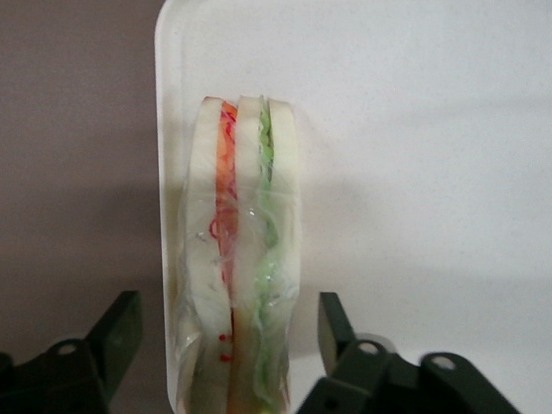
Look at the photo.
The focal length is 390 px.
> Measure the gap from the fingertips to the sandwich at <238, 275>. Measure in inches.
1
